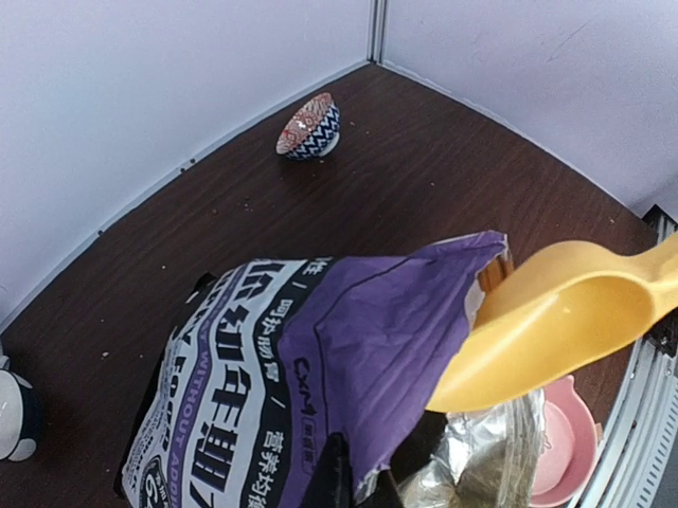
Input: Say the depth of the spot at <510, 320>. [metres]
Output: Its depth is about 0.121 metres.
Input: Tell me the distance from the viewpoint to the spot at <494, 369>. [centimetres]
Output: Approximately 14.8 centimetres.
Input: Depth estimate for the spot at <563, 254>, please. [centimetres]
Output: Its depth is about 12.0 centimetres.
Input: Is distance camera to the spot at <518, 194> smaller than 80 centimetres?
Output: yes
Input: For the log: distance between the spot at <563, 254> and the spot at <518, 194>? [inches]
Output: I get 17.8 inches.
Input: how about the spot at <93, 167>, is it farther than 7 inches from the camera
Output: yes
